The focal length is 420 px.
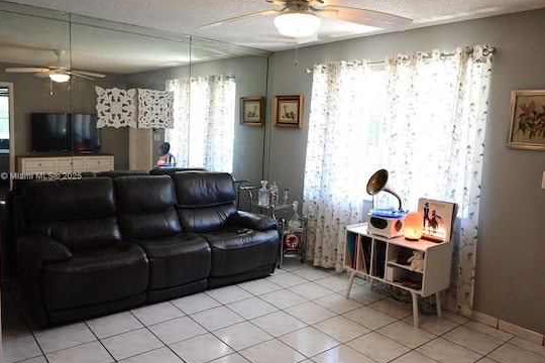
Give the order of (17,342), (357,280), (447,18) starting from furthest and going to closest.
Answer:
(357,280) → (447,18) → (17,342)

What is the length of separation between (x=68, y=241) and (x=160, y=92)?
1772 millimetres

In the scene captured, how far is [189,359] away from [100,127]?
235cm

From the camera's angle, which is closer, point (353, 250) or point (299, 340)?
point (299, 340)

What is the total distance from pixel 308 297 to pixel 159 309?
1272 millimetres

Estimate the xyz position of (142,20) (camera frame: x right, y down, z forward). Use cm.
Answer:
(-118, -146, 381)

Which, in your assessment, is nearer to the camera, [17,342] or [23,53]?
[17,342]

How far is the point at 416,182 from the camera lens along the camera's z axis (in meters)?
3.74

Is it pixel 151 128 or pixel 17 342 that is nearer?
pixel 17 342

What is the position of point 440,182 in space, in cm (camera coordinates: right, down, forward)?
(142, 0, 354)

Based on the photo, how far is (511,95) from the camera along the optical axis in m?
3.13

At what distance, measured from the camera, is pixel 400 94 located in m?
3.81

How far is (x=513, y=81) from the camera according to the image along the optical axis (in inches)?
123

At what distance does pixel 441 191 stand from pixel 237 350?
2.09 m

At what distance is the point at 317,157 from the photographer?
457cm

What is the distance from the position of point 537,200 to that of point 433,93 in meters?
1.17

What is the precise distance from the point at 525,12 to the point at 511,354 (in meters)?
2.44

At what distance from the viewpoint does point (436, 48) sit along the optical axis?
356 centimetres

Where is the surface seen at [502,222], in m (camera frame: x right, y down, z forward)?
(1.76, 0.31, 3.22)

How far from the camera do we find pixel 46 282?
9.39 feet

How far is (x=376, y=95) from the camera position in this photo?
418cm

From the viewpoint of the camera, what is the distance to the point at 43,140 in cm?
364

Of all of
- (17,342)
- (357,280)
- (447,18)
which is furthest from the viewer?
(357,280)
